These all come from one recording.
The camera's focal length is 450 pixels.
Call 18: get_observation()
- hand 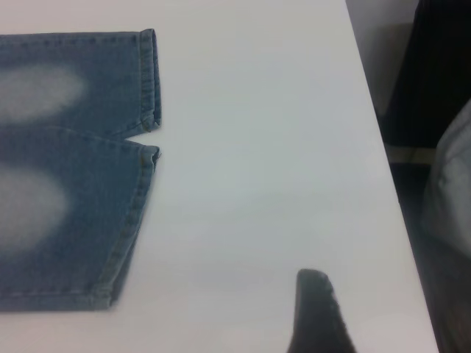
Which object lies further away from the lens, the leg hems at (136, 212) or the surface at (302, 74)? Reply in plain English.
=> Ranking the leg hems at (136, 212) and the surface at (302, 74) by depth, the farther comes out as the surface at (302, 74).
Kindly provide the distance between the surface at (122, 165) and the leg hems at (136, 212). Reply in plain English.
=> A string stretched from the surface at (122, 165) to the leg hems at (136, 212) would measure 6.3 cm.
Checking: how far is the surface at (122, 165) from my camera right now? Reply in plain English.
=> The scene depth at the surface at (122, 165) is 48.8 cm.
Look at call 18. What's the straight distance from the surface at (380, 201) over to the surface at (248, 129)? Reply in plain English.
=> From the surface at (380, 201) to the surface at (248, 129) it is 16.2 cm.
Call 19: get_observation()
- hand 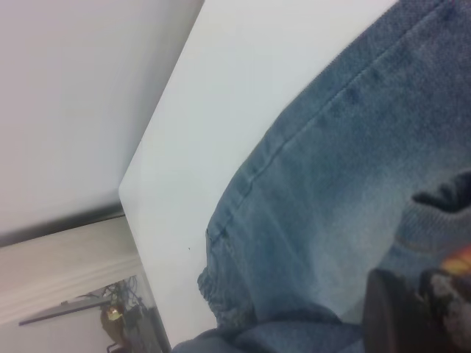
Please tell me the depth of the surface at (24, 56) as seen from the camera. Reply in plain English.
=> The camera sees the surface at (24, 56) at a depth of 40.5 cm.
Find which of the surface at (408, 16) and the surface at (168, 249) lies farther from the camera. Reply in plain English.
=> Of the surface at (408, 16) and the surface at (168, 249), the more remote from the camera is the surface at (168, 249).
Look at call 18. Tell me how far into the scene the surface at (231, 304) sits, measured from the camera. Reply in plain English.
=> Along the camera's viewing axis, the surface at (231, 304) is 40.2 cm out.
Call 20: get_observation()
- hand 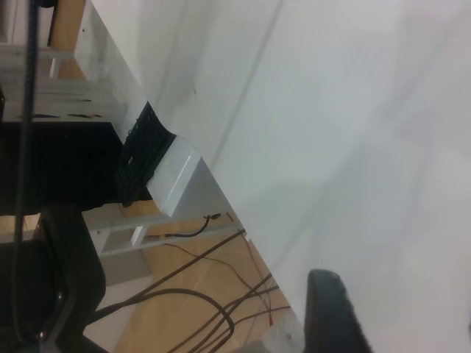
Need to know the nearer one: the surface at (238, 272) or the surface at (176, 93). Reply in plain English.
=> Comparing the surface at (238, 272) and the surface at (176, 93), the smaller distance from the camera belongs to the surface at (176, 93).
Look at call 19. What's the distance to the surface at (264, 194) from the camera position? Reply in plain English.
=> Along the camera's viewing axis, the surface at (264, 194) is 34.5 cm out.
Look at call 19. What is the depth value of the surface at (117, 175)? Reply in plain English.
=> The surface at (117, 175) appears at a camera distance of 79.9 cm.
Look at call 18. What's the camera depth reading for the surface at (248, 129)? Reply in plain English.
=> The estimated depth of the surface at (248, 129) from the camera is 50.8 cm.
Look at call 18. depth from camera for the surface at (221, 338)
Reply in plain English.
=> The estimated depth of the surface at (221, 338) from the camera is 38.6 cm.
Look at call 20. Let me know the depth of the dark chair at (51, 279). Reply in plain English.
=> The estimated depth of the dark chair at (51, 279) from the camera is 38.9 cm.
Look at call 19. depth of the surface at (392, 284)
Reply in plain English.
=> Looking through the camera, the surface at (392, 284) is about 11.3 cm away.
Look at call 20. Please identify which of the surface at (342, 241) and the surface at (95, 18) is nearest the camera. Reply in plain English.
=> Measured from the camera, the closer of the surface at (342, 241) and the surface at (95, 18) is the surface at (342, 241).
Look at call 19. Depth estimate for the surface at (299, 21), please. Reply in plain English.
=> From where the picture was taken, the surface at (299, 21) is about 25.9 cm away.
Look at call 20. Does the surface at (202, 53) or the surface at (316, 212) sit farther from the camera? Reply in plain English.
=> Of the surface at (202, 53) and the surface at (316, 212), the more remote from the camera is the surface at (202, 53).
